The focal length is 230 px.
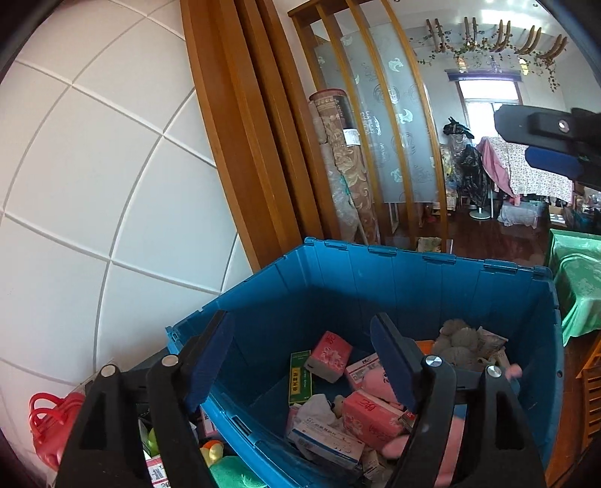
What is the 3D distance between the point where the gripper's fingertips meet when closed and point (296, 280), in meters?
0.436

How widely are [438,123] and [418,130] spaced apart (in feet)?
8.402

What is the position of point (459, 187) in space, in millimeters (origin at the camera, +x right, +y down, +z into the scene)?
(2444, -1006, 2796)

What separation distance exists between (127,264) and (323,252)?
0.553m

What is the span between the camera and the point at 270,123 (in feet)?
2.538

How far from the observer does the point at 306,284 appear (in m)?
0.588

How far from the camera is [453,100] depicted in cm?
240.4

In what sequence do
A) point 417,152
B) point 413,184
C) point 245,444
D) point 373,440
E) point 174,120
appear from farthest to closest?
point 413,184 > point 417,152 > point 174,120 > point 373,440 > point 245,444

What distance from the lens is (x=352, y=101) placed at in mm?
1141

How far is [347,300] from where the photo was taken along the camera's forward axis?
0.535 metres

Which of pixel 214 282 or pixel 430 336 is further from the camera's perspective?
pixel 214 282

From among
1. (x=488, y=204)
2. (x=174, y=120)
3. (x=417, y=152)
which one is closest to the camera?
(x=174, y=120)

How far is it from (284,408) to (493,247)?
2745 millimetres

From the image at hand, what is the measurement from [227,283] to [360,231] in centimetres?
73.9

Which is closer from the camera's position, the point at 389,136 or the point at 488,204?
the point at 389,136

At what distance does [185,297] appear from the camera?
686mm

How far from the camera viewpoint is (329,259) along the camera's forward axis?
1.744 feet

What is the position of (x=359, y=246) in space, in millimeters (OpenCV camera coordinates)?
(123, -14, 460)

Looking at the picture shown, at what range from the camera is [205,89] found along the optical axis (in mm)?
548

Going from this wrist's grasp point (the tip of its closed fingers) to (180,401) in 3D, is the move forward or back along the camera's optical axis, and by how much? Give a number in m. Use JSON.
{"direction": "back", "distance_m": 0.073}

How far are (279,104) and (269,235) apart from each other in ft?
1.672

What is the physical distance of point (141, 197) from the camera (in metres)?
0.550

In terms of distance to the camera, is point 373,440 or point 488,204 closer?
point 373,440

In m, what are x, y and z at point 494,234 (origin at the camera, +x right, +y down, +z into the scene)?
(2.507, -0.243, 2.167)

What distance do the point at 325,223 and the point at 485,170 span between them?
112.92 inches

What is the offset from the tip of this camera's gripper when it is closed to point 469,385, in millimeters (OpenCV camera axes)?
(64, 15, -73)

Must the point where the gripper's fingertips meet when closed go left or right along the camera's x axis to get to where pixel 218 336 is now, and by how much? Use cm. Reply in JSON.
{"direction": "left", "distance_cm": 3.7}
